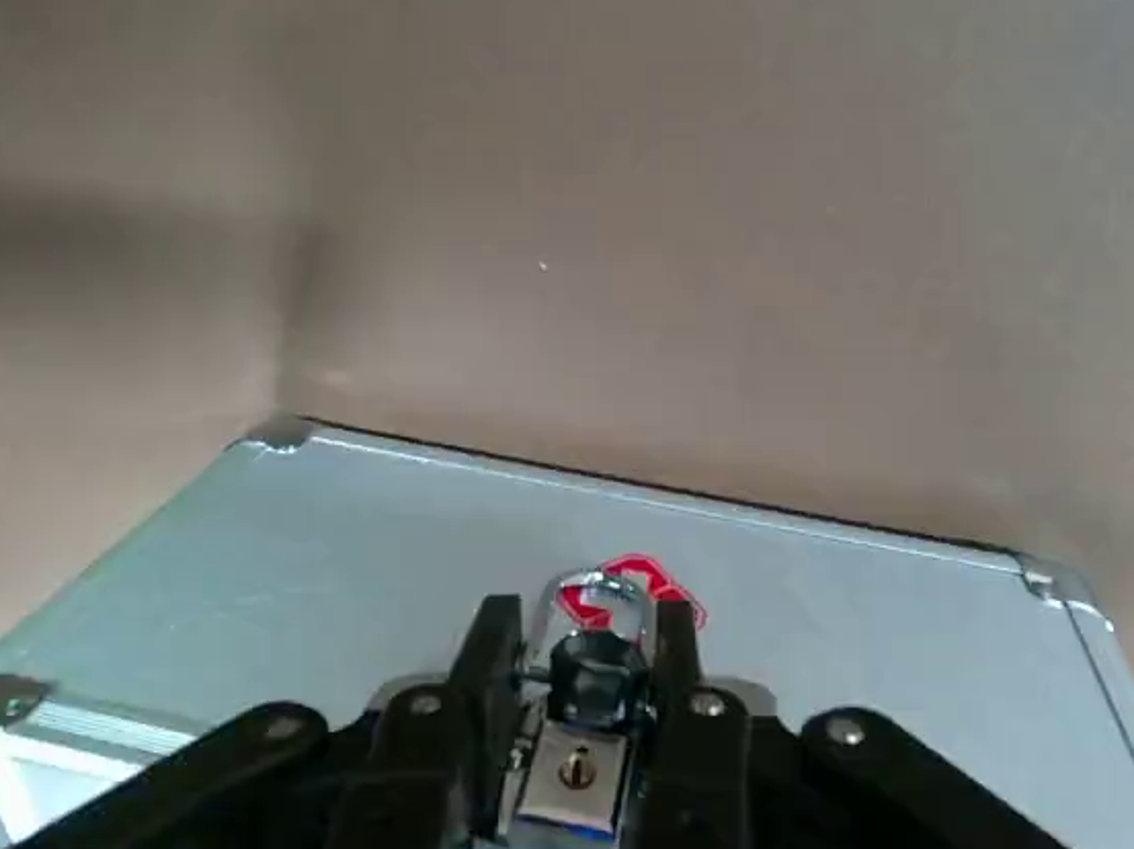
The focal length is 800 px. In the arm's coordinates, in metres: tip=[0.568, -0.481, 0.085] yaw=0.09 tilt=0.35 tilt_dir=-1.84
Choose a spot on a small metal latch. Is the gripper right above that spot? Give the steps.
Small metal latch: pixel (573, 782)
Spot straight below the gripper: (591, 640)
Offset right in the image ≈ 0.003 m
Offset up in the image ≈ 0.004 m
Image right, in the arm's axes = (cos(yaw), sin(yaw)) = (cos(0.09), sin(0.09)) = (0.996, 0.090)
Image up, in the arm's axes = (-sin(yaw), cos(yaw)) = (-0.090, 0.996)
Move = offset right * image right + offset up * image up = 0.003 * (0.996, 0.090) + 0.004 * (-0.090, 0.996) = (0.003, 0.004) m
Goal = tip + move = (0.568, -0.481) + (0.003, 0.004) = (0.571, -0.477) m
Length of the move = sqrt(0.003^2 + 0.004^2) = 0.005 m
Lined up (within 0.02 m)? 0.005 < 0.02, so yes
